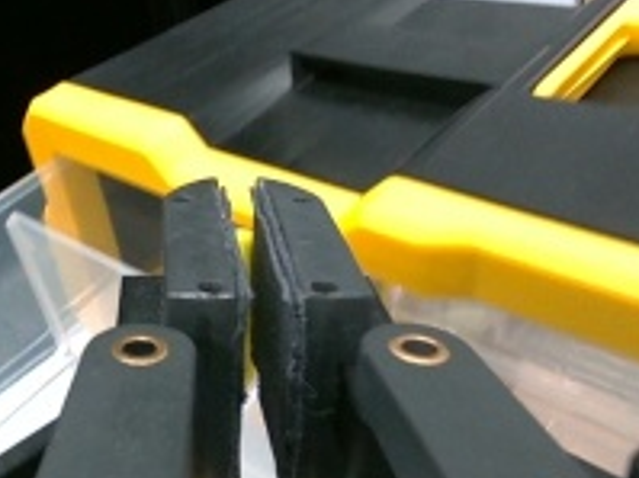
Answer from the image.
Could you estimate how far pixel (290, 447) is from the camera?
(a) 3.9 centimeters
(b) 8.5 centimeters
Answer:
(b)
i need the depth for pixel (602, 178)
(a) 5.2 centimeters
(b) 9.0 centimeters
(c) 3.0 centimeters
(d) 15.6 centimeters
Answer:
(d)
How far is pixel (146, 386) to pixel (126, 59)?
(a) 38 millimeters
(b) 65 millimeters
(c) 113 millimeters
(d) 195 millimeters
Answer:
(d)
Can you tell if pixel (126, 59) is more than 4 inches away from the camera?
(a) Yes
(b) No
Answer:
(a)
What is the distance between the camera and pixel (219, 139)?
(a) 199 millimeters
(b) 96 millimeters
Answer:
(a)
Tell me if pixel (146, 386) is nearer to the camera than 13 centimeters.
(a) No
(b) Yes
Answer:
(b)
